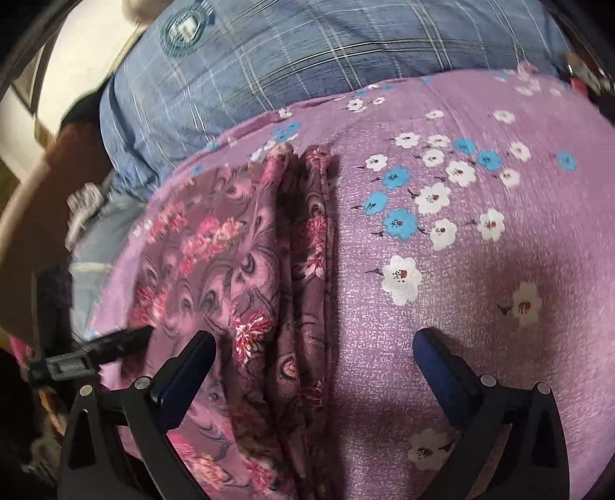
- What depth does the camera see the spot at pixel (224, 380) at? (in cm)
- Looks like 10.1 centimetres.
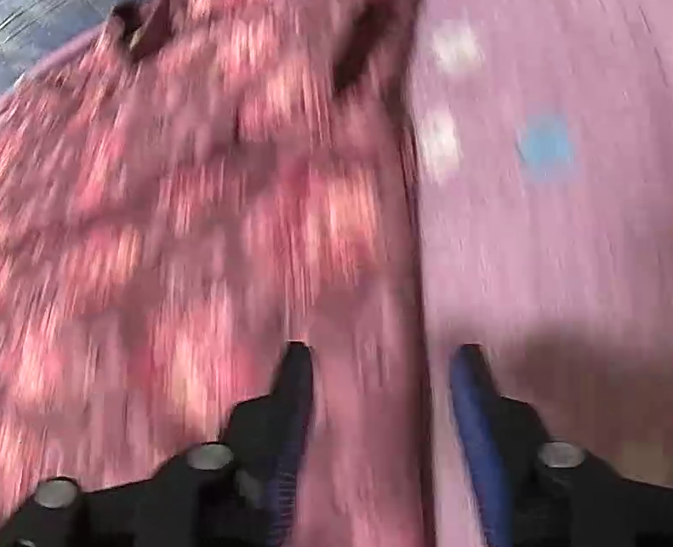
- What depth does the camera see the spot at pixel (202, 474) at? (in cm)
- Looks like 7.9 centimetres.
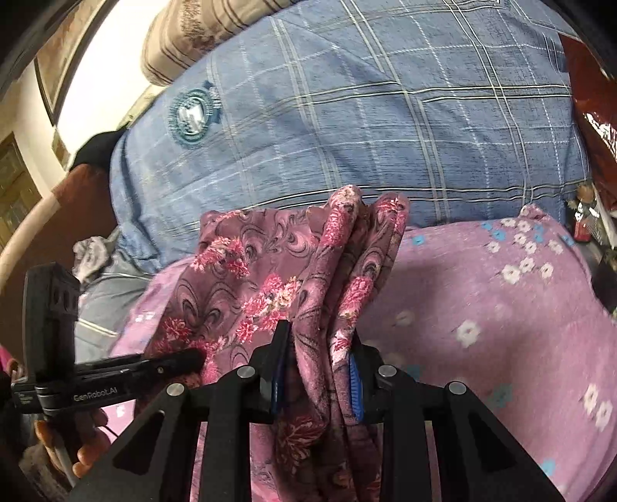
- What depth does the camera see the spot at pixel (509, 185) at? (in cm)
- Looks like 24.3 centimetres.
